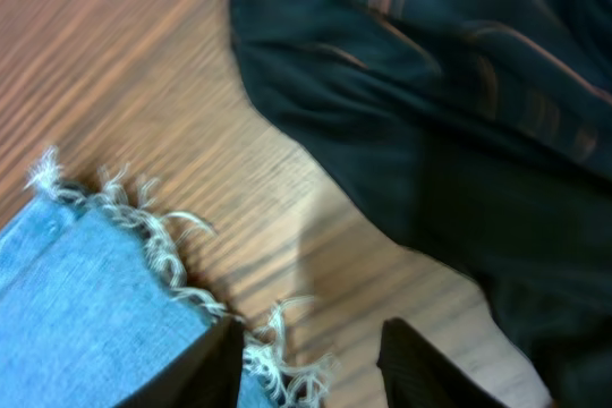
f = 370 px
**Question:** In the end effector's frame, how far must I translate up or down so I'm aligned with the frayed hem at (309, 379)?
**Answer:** It's 50 millimeters down.

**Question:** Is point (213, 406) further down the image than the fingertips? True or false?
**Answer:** True.

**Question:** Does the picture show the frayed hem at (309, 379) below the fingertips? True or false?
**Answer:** True.

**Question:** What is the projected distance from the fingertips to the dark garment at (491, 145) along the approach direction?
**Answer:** About 28 millimeters, forward only.

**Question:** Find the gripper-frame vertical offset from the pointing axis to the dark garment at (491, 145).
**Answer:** Move 43 millimeters up.

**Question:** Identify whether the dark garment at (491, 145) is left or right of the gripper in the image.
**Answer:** That's right.

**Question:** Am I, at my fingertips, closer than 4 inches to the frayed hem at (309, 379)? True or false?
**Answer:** True

